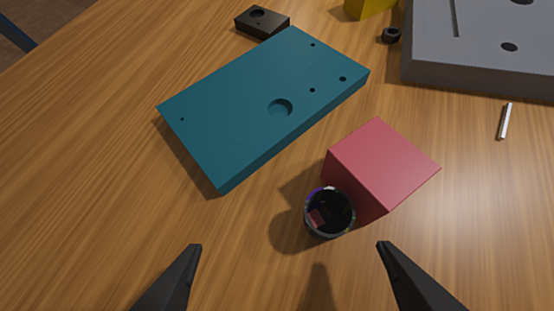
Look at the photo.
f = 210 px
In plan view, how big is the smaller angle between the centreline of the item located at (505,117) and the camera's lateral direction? 57°
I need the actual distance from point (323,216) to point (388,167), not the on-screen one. 59 millimetres
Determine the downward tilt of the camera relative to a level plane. 62°
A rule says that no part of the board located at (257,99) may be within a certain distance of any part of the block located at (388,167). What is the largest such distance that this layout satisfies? 43 millimetres
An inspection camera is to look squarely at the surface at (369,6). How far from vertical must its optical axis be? 90°
